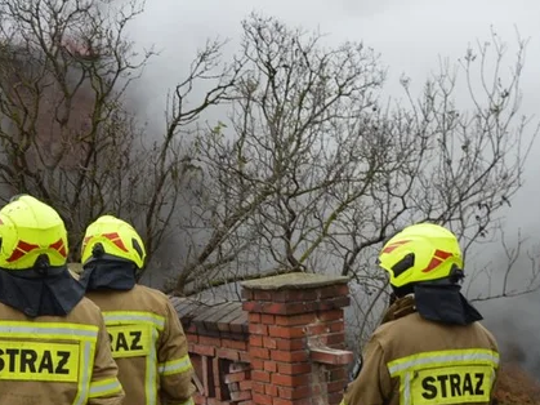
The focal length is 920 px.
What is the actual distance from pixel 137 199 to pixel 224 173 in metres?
1.10

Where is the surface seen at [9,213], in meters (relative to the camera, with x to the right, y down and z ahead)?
(-0.81, 0.03, 2.77)

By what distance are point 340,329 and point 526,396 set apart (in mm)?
4311

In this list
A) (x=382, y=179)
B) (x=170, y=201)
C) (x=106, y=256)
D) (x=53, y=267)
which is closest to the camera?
(x=53, y=267)

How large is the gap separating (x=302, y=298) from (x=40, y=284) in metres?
2.28

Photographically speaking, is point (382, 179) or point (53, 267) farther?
point (382, 179)

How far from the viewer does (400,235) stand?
319 centimetres

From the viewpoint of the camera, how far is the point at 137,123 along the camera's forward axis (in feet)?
29.5

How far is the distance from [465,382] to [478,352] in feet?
0.35

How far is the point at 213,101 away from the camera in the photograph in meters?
7.54

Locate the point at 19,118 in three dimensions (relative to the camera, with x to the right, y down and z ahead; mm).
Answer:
(-2169, -739, 7798)

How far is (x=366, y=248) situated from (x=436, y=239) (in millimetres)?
4669

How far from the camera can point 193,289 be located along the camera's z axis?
7.69 meters

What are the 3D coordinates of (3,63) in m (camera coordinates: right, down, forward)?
(-2.27, -1.19, 7.66)

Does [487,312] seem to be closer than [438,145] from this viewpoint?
No

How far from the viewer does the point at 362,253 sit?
8.29 meters

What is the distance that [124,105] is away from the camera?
897 cm

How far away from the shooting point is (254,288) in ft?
16.1

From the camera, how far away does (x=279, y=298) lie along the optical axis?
4818mm

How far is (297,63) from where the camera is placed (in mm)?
7414

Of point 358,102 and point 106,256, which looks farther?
point 358,102

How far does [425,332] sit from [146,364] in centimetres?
121

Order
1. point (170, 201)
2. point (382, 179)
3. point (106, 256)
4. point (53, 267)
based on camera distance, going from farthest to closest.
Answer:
1. point (170, 201)
2. point (382, 179)
3. point (106, 256)
4. point (53, 267)
